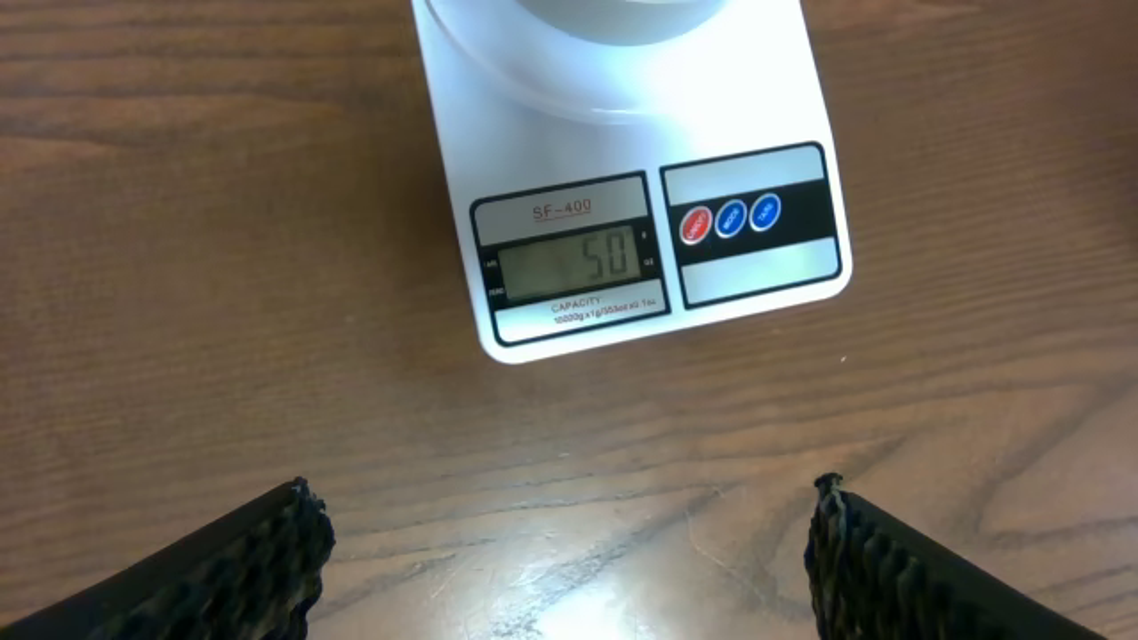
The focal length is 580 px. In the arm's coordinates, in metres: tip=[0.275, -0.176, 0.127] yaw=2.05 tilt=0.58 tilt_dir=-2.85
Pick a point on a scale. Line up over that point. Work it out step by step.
Scale: at (642, 160)
Going straight down, the gripper lands at: (529, 444)
Gap right in the picture ≈ 0.040 m
Gap up in the picture ≈ 0.108 m
Picture right, in the arm's axes = (cos(yaw), sin(yaw)) = (cos(2.05), sin(2.05)) = (-0.461, 0.887)
Picture up, in the arm's axes = (-sin(yaw), cos(yaw)) = (-0.887, -0.461)
Move = gap right × picture right + gap up × picture up = 0.040 × (-0.461, 0.887) + 0.108 × (-0.887, -0.461) = (-0.114, -0.014) m
New position = tip + move = (0.275, -0.176) + (-0.114, -0.014) = (0.161, -0.190) m
Distance to move = √((-0.114)² + (-0.014)²) = 0.115 m
Already lined up (within 0.02 m)? 0.115 ≥ 0.02, so no
